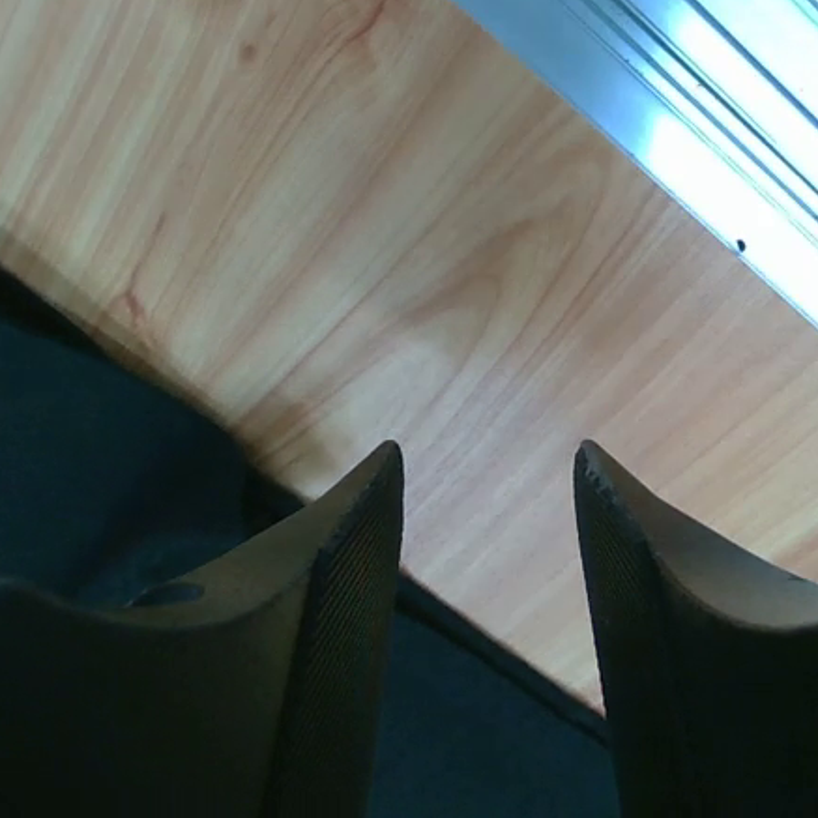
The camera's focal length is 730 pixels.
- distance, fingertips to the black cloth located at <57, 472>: 124 mm
